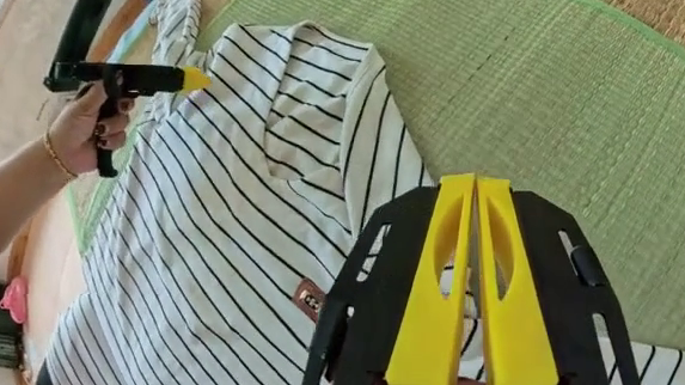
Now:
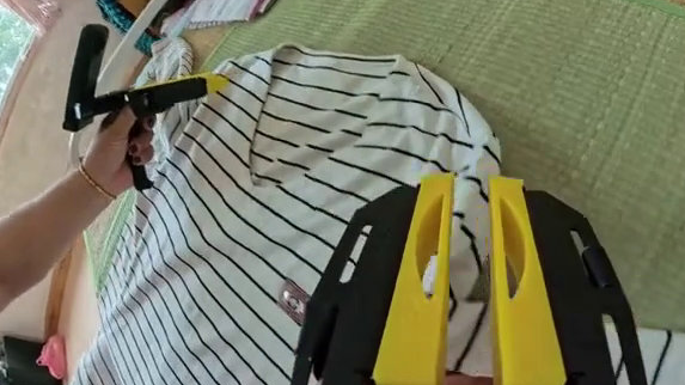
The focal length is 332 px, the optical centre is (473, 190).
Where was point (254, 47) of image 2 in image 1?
[271, 15]
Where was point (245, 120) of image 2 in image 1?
[259, 97]
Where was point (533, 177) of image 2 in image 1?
[557, 195]
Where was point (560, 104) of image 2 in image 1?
[586, 132]
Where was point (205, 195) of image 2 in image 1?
[211, 171]
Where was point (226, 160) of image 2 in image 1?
[237, 138]
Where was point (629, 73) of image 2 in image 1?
[649, 113]
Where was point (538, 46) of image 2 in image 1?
[572, 72]
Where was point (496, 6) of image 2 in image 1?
[535, 23]
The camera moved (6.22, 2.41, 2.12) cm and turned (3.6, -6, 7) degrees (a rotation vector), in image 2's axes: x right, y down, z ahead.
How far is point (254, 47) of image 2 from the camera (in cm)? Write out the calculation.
In image 1: (271, 15)
Lens distortion: too large to triangulate
Estimated depth ≈ 46.5 cm
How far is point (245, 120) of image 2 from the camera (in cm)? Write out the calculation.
In image 1: (259, 97)
Lens distortion: too large to triangulate
Estimated depth ≈ 39.0 cm
